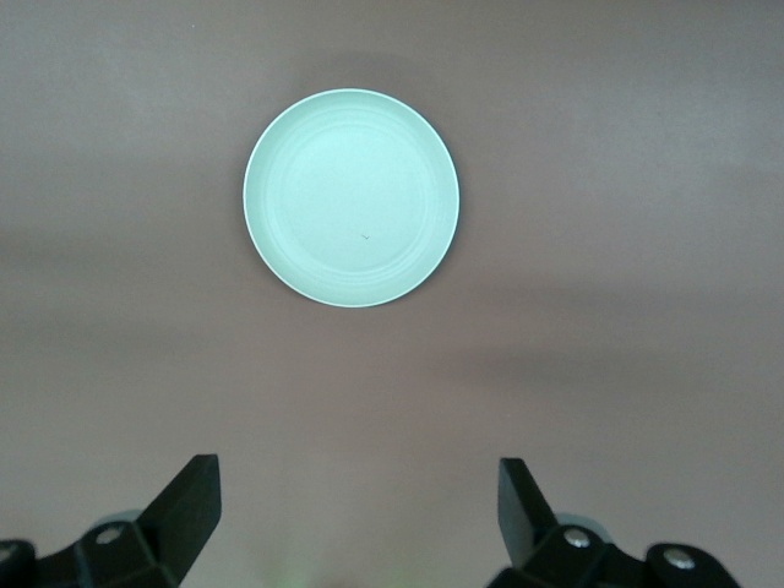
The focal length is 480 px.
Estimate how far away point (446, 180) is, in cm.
50.1
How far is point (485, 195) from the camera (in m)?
0.523
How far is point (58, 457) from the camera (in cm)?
59.1
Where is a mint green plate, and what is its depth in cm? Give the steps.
Pixel: (352, 202)
Edge pixels: (351, 90), (351, 306)
Span in the image = 306 − 90 = 216 px
Real span ≈ 22.7 cm
Depth = focal length × real span / span in the image = 480 × 22.7 / 216 = 50.4 cm
